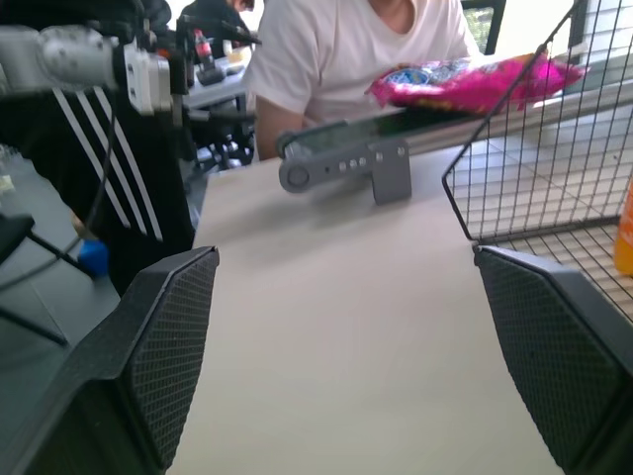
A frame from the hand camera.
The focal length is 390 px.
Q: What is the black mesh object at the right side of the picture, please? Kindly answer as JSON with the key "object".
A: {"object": "wire basket"}
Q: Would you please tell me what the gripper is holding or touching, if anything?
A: The gripper isn't holding anything.
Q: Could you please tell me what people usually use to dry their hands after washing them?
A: A towel
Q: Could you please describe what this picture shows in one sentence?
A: A gripper's two dark, textured fingers reach over a pale tabletop with a grey conveyor-like device, a shiny pink package and a black wire basket, while a person in a white T-shirt sits behind it.
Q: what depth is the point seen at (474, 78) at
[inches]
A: ~16.1 inches
